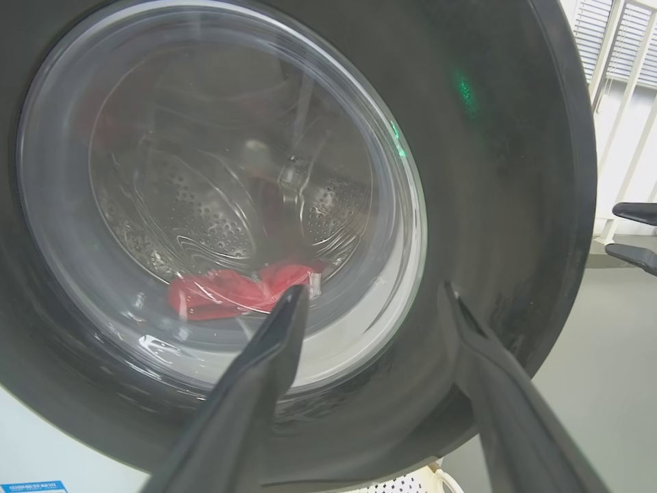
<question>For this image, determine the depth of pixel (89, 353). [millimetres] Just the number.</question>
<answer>321</answer>
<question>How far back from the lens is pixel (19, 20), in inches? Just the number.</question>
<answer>8.4</answer>
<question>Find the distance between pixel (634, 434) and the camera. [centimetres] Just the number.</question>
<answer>58.9</answer>
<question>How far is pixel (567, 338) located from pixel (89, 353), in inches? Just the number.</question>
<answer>41.5</answer>
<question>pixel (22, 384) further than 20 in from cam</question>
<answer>no</answer>
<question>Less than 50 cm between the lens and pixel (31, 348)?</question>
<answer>yes</answer>
